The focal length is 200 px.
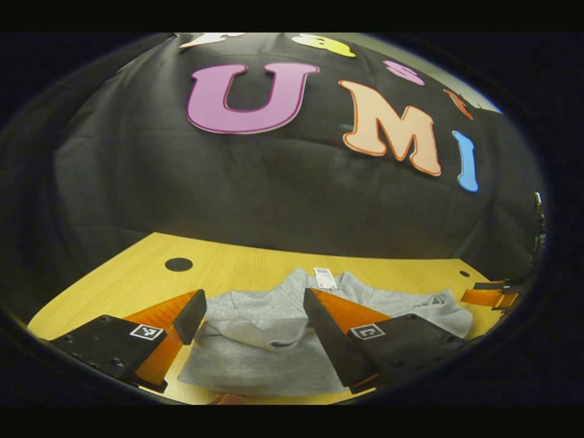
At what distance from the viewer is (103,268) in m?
0.237

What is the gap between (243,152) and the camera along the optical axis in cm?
43.0

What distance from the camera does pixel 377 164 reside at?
475 millimetres

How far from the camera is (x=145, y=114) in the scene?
12.86 inches

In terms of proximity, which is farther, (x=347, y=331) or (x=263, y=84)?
(x=263, y=84)

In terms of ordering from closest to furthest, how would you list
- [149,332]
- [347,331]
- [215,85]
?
[149,332], [347,331], [215,85]

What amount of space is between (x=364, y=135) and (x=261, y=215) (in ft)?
1.204

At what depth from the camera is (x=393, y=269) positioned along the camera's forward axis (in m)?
0.514

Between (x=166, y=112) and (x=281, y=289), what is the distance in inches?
21.20

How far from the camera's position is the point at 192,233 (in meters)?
0.496

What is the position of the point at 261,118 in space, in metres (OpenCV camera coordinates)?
(-0.060, -0.266, 0.395)

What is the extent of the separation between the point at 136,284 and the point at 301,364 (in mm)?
309

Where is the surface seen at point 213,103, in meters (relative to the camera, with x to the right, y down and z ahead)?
(-0.171, -0.317, 0.360)

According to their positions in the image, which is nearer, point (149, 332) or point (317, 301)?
point (149, 332)

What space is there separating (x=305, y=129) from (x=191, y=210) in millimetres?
377

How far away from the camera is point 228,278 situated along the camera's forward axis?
1.186 feet

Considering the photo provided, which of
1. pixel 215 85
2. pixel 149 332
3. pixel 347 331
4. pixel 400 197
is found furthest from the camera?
pixel 400 197

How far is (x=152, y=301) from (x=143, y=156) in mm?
408

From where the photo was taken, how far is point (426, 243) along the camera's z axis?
1.813 ft

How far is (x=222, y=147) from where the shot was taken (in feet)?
1.363

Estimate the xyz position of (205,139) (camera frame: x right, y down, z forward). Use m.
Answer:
(-0.199, -0.223, 0.399)

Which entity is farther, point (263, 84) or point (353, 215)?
point (353, 215)

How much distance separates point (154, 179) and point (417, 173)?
2.432ft
